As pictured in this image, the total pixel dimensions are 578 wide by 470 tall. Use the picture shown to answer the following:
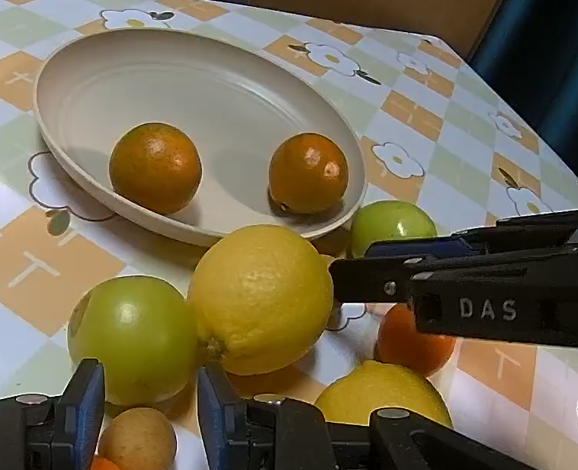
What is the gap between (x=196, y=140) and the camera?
33.4 centimetres

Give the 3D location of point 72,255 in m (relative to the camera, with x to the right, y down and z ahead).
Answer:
(-0.098, 0.009, 0.245)

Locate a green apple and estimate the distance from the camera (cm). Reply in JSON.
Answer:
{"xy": [133, 339], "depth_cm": 18.3}

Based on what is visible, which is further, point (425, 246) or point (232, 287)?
point (425, 246)

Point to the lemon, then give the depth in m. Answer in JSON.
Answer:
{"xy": [261, 299], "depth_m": 0.210}

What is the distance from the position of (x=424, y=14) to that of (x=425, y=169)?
1.311 ft

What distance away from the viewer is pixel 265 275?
0.705 feet

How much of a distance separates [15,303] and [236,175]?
0.151 metres

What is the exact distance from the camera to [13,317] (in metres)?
0.210

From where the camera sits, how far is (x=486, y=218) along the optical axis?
0.416 metres

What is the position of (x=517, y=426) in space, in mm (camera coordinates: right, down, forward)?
(130, 101, 283)

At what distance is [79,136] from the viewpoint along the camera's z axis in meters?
0.291

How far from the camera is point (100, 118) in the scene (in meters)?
0.310

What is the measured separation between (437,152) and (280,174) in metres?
0.207

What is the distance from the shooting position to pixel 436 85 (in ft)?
1.888

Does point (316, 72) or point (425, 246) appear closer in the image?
point (425, 246)

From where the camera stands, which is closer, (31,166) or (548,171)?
(31,166)

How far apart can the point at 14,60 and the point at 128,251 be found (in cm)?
17.7

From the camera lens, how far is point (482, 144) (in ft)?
1.677
